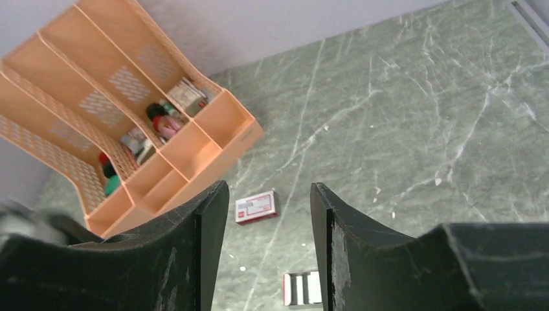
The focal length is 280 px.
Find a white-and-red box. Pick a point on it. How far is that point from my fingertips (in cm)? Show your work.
Where the fingertips would meet: at (268, 189), depth ≈ 14.9 cm
White-and-red box: at (256, 207), depth ≈ 44.7 cm
Forward = object depth − fingertip depth = 44.7 − 14.9 = 29.8 cm
Right of the fingertips ≈ -3.1 cm
Down from the fingertips ≈ 6.5 cm
Straight-line distance = √(forward² + right² + down²) = √(29.8² + (-3.1)² + 6.5²) = 30.7 cm
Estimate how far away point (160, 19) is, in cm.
61.0
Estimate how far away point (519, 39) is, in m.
0.447
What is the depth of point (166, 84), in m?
0.682
